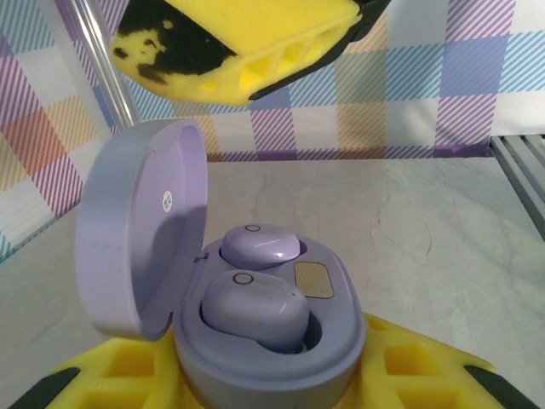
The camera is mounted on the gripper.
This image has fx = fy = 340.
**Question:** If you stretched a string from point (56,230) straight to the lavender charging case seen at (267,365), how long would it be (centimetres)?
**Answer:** 60.6

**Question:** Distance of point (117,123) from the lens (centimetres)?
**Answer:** 74.9

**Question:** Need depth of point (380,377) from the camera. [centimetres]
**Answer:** 5.6

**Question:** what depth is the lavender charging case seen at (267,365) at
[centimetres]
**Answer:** 5.3

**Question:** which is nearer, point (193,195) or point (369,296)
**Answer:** point (193,195)

